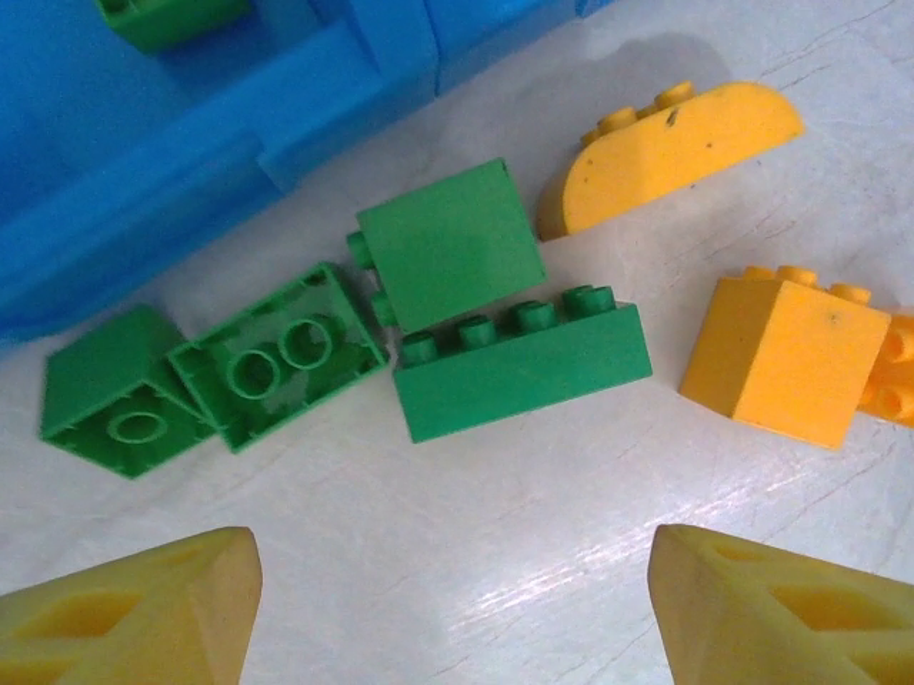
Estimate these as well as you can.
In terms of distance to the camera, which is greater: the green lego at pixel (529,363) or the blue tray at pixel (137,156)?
The green lego
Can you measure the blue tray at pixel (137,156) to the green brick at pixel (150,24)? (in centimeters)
5.6 cm
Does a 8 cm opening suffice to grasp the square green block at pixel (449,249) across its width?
Yes
